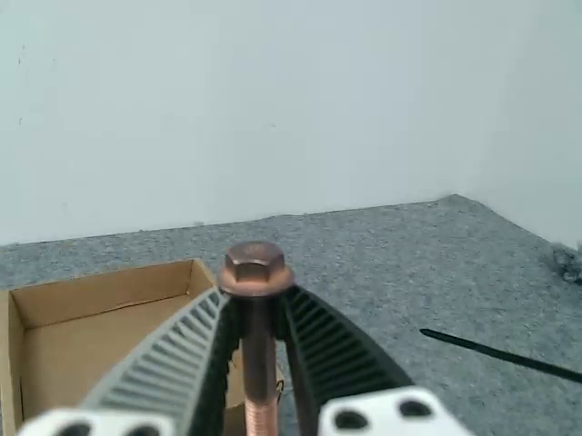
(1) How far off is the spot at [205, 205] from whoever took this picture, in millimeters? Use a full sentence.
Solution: The camera sees the spot at [205, 205] at a depth of 541 mm.
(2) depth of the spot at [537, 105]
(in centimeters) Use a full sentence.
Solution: Along the camera's viewing axis, the spot at [537, 105] is 64.9 cm out.
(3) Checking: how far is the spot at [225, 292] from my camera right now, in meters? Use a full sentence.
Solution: The spot at [225, 292] has a depth from the camera of 0.113 m.
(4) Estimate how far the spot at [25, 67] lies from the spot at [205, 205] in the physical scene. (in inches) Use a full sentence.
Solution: The spot at [205, 205] and the spot at [25, 67] are 9.6 in apart.
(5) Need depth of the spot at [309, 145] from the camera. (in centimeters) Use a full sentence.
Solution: The camera sees the spot at [309, 145] at a depth of 57.2 cm.
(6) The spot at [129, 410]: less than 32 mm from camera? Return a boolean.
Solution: false
